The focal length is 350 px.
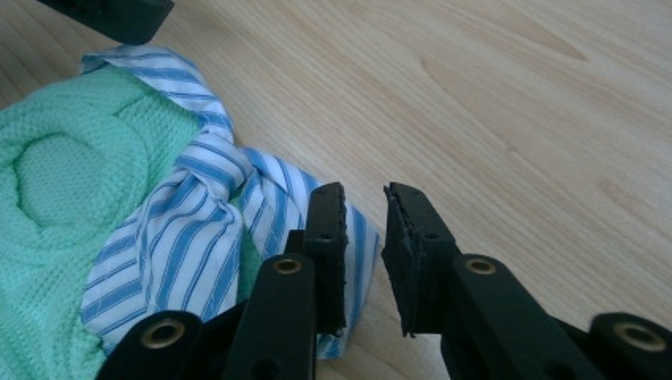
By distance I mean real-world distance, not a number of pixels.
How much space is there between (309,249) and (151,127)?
9.8 centimetres

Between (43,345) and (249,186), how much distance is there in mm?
87

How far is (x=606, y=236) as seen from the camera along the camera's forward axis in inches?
4.99

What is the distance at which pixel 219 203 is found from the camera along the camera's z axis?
0.370 ft

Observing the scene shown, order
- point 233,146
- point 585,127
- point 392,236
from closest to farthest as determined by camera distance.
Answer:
point 392,236, point 233,146, point 585,127

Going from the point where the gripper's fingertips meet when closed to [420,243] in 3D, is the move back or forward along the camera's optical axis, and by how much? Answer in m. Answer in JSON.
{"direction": "back", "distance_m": 0.042}

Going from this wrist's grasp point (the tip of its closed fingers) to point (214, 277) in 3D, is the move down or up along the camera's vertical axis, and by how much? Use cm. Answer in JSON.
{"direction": "down", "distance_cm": 1.9}

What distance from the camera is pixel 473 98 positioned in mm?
152

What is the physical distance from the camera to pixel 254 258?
0.111 meters

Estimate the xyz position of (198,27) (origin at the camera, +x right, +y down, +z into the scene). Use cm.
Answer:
(-7.0, -8.3, 17.5)

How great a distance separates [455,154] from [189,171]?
0.103 m

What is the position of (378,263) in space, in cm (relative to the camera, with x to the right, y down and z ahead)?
(1.4, 2.4, 11.2)

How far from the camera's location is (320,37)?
0.554 ft

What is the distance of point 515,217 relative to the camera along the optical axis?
13.1cm

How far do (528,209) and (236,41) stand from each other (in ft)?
0.499

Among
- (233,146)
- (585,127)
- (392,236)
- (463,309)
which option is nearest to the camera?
(463,309)

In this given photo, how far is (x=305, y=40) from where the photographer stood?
16.9 centimetres

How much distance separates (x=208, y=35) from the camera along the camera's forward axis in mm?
172

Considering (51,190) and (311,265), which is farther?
(51,190)

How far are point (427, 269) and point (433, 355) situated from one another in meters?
0.060

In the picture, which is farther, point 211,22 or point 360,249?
point 211,22

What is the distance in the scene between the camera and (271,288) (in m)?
0.061

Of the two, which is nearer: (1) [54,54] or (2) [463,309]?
(2) [463,309]

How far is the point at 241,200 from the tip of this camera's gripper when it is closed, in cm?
4.2

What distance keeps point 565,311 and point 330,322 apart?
9.4 centimetres

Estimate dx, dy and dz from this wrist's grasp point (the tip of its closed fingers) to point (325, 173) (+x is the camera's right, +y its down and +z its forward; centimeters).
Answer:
(-1.3, -1.3, 2.8)

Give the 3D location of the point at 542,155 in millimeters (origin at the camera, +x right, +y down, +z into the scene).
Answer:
(85, -14, 140)
